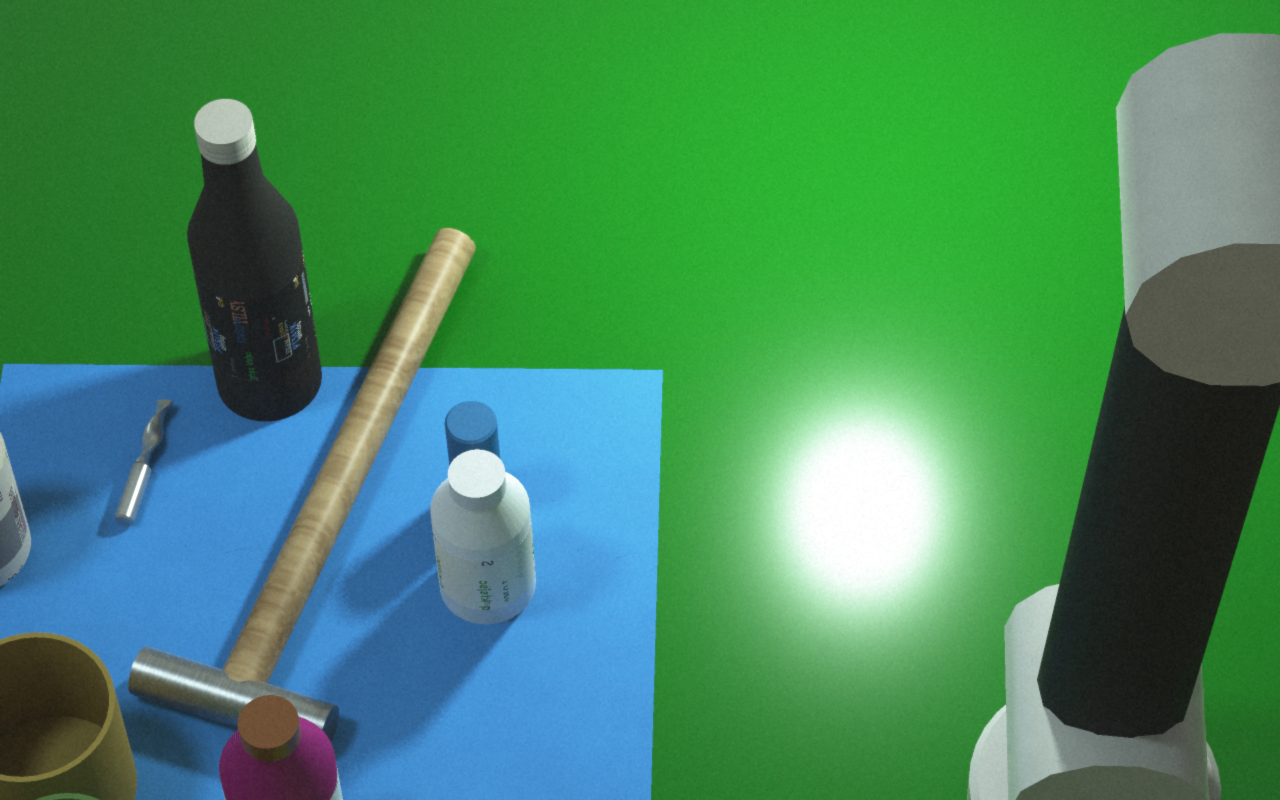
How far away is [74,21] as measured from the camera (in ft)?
7.44

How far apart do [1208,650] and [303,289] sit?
52.6 centimetres

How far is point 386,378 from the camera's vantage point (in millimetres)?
2081

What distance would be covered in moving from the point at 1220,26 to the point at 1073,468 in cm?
33.6

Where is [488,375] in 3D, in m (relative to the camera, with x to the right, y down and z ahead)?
(-0.086, -0.014, 2.112)

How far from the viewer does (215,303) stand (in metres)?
2.01

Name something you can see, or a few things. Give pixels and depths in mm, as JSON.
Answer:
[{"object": "bottle", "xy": [483, 540], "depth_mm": 1954}, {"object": "hammer", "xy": [315, 518], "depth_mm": 2029}]

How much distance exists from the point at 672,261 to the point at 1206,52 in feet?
2.24

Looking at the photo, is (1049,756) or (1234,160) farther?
(1049,756)

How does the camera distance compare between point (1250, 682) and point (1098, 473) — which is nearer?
point (1098, 473)

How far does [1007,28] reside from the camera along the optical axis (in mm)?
2249

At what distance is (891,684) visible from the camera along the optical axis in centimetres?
199.2

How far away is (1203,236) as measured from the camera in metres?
1.46

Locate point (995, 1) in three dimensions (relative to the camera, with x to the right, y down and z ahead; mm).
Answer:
(216, -242, 2262)

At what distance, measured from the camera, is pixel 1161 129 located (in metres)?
1.50

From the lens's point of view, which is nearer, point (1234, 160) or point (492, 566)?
point (1234, 160)

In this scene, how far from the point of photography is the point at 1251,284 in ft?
4.83

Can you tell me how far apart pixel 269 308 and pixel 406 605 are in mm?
177
